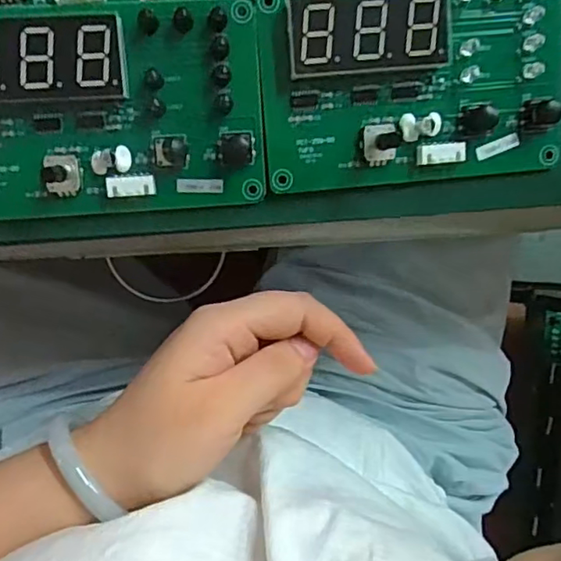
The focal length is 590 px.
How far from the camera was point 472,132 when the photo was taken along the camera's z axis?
9.35 inches

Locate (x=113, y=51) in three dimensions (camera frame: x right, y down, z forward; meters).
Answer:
(-0.061, -0.083, 0.212)

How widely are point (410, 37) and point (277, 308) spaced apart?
118 millimetres

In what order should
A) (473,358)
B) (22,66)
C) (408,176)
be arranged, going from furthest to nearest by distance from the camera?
(473,358)
(408,176)
(22,66)

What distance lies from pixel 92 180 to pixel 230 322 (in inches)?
3.10

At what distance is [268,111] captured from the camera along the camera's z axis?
23.1cm

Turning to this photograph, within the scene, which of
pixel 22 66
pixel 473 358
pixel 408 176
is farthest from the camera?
pixel 473 358

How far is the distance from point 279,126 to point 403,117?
0.050 m

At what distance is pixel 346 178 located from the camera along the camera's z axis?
23.9 centimetres

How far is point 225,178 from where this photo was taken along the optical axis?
0.234m

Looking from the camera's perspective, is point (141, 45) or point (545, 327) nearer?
point (141, 45)

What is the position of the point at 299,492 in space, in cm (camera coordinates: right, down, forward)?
(0.8, 8.9, 24.4)

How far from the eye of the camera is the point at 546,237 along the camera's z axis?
3.474 ft

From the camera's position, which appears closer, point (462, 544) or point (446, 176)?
point (446, 176)

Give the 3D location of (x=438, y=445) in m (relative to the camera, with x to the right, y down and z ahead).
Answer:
(0.112, 0.117, 0.417)

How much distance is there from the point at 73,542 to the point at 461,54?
23.5 cm

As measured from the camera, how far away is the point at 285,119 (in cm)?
23.1

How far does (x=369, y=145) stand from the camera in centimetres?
23.2

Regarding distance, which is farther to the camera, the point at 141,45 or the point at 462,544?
the point at 462,544

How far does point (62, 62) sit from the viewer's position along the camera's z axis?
21.1 cm

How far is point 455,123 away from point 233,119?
89mm

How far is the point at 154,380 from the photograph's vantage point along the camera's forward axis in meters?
0.235
